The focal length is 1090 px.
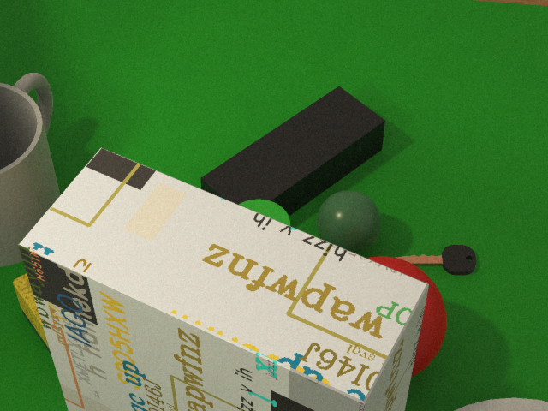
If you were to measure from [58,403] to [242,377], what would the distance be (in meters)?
0.216

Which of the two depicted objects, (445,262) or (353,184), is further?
(353,184)

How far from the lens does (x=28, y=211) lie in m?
0.645

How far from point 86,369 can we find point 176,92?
1.008ft

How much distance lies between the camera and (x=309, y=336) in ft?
1.355

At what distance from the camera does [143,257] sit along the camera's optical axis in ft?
1.431

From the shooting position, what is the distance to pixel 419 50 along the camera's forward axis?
79.2cm

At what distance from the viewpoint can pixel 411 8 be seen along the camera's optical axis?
2.693ft

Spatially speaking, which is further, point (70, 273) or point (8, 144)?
point (8, 144)

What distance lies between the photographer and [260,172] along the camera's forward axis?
26.75 inches

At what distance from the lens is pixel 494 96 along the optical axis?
762mm

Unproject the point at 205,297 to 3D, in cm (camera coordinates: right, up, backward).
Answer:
(-2.7, -3.6, -42.4)

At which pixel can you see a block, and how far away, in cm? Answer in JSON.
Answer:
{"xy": [301, 154], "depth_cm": 68.9}

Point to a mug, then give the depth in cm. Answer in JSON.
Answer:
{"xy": [30, 171], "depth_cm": 62.7}

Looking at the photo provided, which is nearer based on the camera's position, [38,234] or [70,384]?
[38,234]

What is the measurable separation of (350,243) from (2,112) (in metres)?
0.229

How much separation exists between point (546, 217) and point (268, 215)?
256 mm

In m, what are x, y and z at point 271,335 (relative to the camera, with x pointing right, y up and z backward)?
(-0.001, -0.049, -0.413)

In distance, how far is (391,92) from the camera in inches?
30.08
